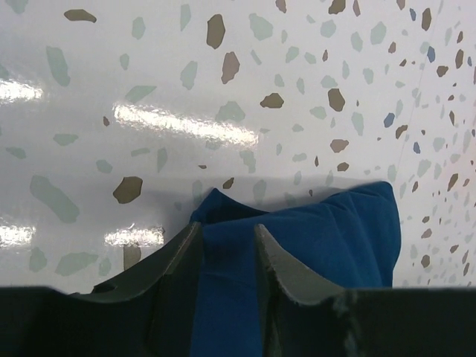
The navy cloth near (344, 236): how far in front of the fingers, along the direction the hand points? Approx. 0.027 m.
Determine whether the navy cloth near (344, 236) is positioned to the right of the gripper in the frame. Yep
